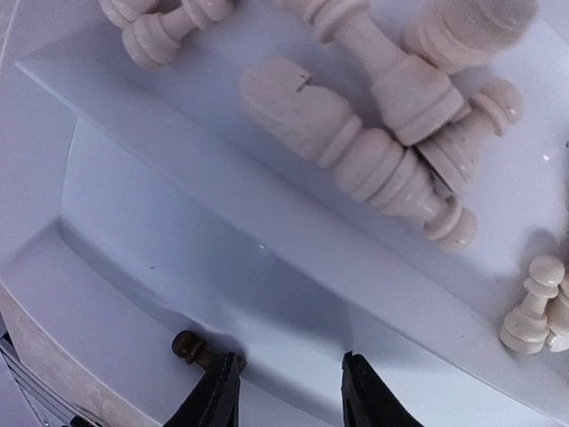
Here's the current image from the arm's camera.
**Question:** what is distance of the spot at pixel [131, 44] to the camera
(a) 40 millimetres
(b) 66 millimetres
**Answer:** b

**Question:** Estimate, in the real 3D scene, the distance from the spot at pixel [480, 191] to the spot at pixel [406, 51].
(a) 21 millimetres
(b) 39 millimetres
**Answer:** b

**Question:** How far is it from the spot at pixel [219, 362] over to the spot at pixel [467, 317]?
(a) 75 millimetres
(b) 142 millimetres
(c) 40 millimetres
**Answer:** a

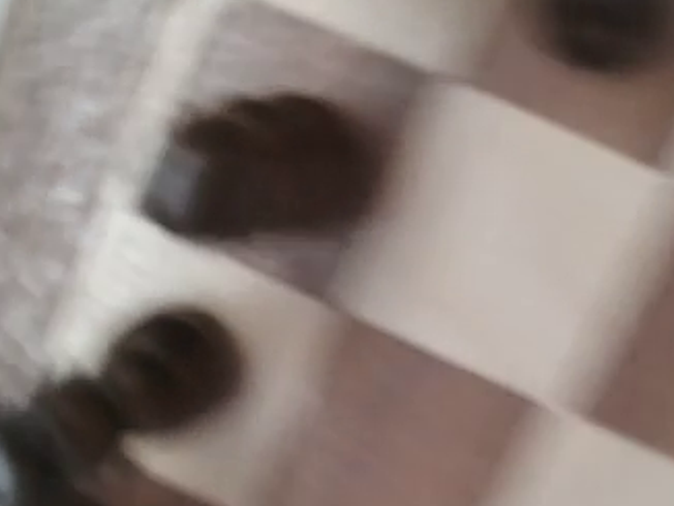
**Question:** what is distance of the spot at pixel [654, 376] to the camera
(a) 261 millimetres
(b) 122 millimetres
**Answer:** b

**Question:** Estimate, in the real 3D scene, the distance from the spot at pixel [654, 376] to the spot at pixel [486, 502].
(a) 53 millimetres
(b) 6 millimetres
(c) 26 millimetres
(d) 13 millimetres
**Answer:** c

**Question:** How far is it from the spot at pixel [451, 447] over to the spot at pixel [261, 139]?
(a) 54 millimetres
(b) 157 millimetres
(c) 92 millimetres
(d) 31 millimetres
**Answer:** a

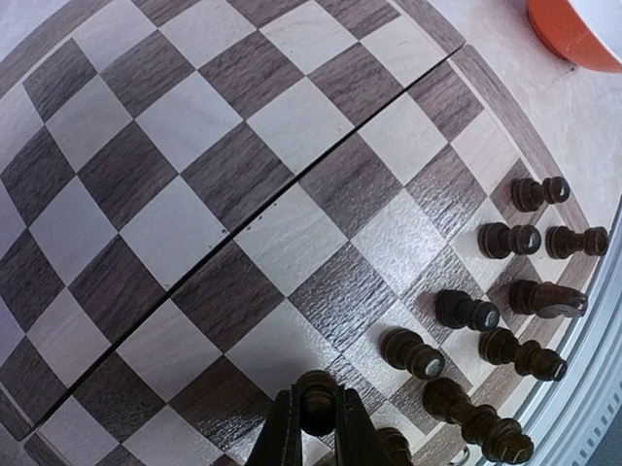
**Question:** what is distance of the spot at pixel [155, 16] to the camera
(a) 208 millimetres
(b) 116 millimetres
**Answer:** b

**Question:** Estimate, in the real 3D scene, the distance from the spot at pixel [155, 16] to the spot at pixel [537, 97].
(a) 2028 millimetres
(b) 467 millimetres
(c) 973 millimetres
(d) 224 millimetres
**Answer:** d

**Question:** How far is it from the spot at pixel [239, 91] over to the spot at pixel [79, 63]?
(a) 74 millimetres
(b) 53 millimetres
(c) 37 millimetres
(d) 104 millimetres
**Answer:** a

